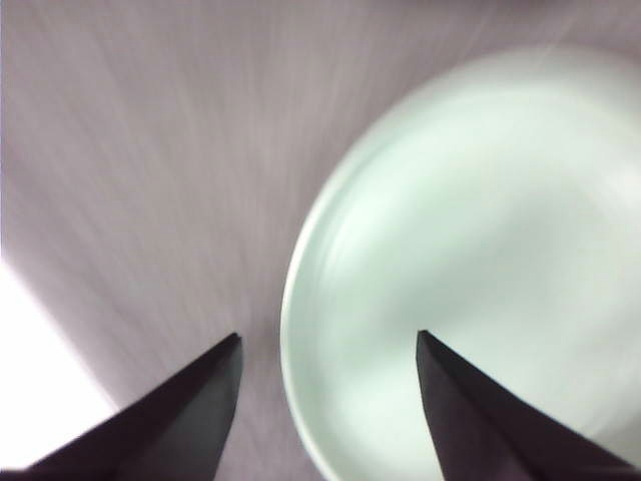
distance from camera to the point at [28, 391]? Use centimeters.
~18.5 cm
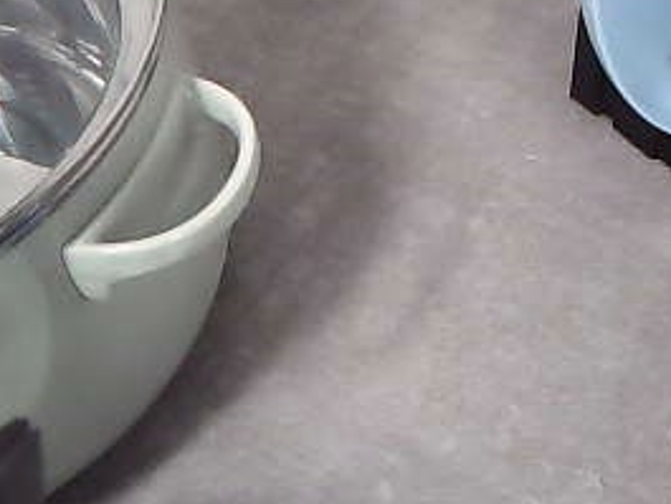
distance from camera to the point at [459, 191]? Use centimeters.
~47.1 cm
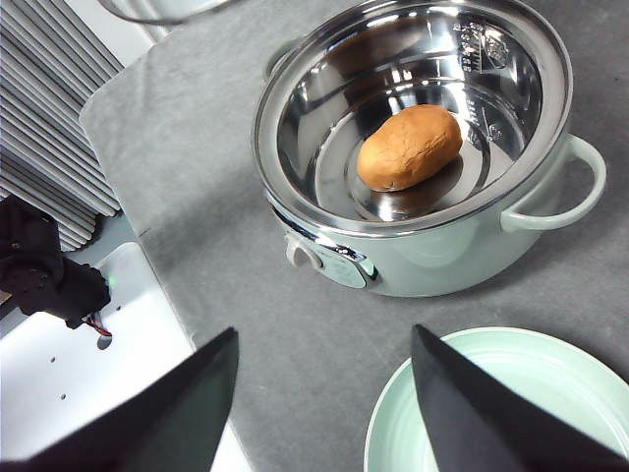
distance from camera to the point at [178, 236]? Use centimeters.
~52.9 cm
